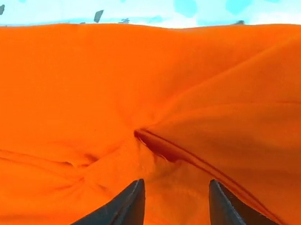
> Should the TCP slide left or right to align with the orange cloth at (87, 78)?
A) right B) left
B
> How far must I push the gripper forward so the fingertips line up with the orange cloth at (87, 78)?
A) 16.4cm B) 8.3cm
B
